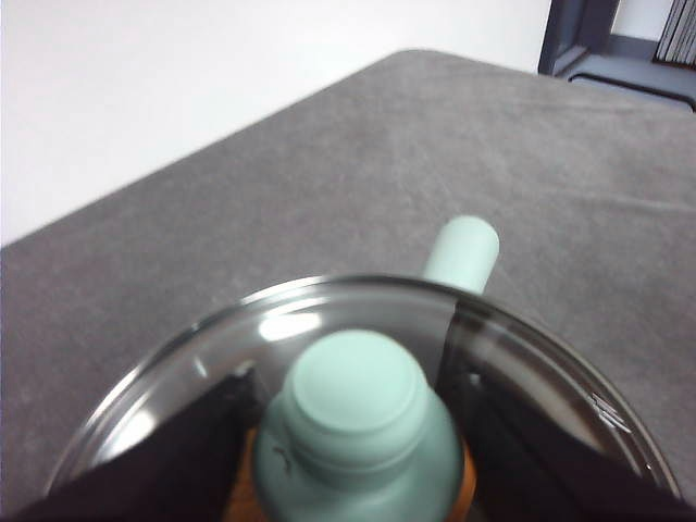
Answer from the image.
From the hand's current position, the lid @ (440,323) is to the right.
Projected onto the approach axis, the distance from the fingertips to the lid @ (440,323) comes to 1.5 inches.
